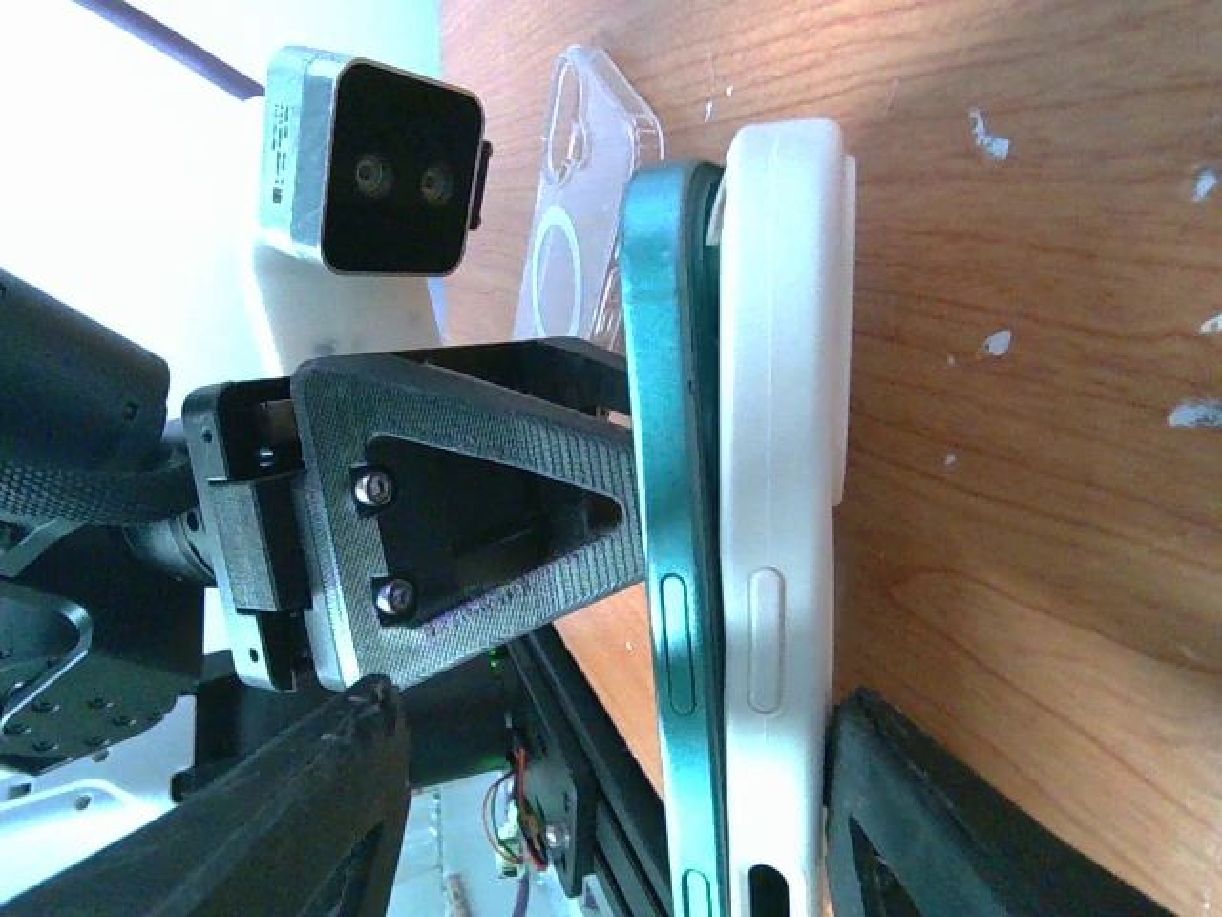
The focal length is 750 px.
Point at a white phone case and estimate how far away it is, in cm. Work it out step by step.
Position in the image: (791, 176)
Opposite edges: (720, 517), (831, 517)
Apparent span = 831 - 720 = 111 px
True span ~ 1.2 cm
Depth = focal length * true span / apparent span = 750 * 1.2 / 111 = 8.1 cm
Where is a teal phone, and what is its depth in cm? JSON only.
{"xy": [669, 266], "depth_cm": 8.3}
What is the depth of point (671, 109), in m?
0.206
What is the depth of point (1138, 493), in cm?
9.8
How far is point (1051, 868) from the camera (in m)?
0.055
